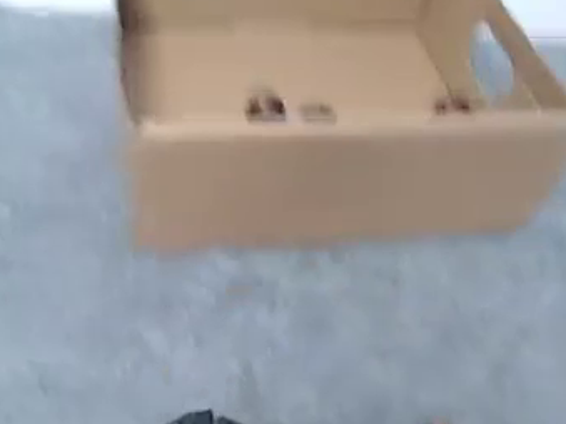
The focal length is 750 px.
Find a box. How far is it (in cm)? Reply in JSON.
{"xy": [341, 25], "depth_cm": 45.8}
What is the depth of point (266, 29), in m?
0.449
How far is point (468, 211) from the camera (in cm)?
34.1
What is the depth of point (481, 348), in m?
0.316
